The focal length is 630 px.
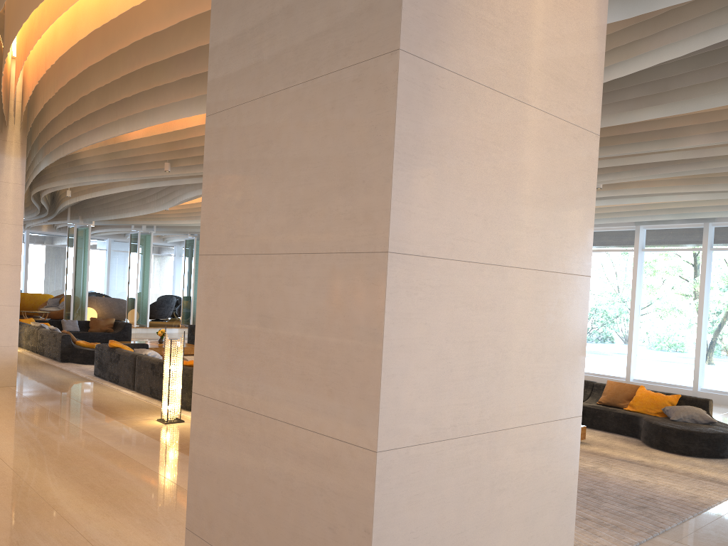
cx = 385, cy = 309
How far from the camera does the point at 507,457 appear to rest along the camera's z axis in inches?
96.5

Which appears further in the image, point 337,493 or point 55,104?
point 55,104

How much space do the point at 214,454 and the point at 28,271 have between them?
2644 centimetres

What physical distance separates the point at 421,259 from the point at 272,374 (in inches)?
30.1

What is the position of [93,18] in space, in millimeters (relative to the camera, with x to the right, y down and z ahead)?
(-2571, -2556, 5545)

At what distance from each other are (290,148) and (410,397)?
1.03 meters

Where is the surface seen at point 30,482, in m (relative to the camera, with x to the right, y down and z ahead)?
(-2.99, 1.46, 5.31)

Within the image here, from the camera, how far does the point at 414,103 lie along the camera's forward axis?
200cm

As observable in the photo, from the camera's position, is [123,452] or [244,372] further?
[123,452]

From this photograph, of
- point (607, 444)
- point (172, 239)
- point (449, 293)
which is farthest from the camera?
point (172, 239)

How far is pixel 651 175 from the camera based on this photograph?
8486 millimetres

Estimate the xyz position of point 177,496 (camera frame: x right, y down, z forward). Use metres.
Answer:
(-1.71, 1.53, 5.16)

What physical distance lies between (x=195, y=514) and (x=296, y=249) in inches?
53.4

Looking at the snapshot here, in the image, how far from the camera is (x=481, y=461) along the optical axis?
7.67 feet

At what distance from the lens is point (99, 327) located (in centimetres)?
1692

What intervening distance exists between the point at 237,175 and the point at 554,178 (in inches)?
51.3

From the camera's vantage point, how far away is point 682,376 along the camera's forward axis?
1282 cm

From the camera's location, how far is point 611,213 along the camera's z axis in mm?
12945

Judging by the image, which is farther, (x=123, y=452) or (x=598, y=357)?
(x=598, y=357)

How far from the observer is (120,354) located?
10.3m

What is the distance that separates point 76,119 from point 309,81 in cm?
668

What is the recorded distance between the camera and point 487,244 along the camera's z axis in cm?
229

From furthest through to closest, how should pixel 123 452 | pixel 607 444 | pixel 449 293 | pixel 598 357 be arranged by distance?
pixel 598 357 → pixel 607 444 → pixel 123 452 → pixel 449 293
